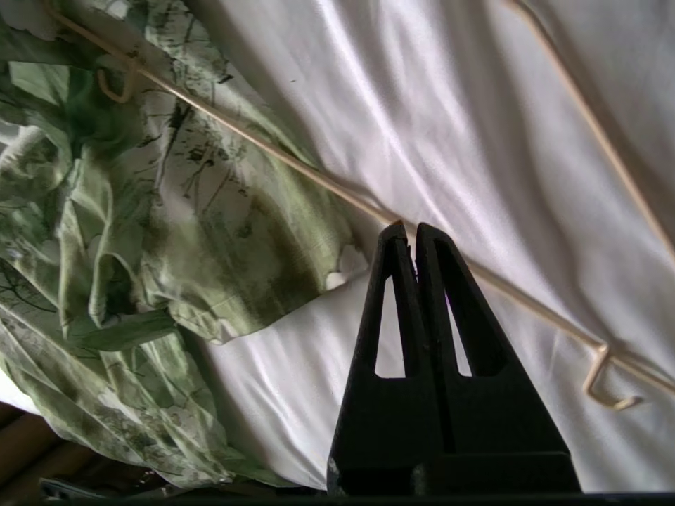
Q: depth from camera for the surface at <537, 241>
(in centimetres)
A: Depth: 18.6 centimetres.
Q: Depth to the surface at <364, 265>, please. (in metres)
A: I'd say 0.236 metres.
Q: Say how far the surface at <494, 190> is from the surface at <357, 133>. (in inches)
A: That's roughly 2.7 inches.
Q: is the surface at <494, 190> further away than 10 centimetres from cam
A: yep
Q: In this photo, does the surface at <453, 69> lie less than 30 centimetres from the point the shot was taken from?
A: yep
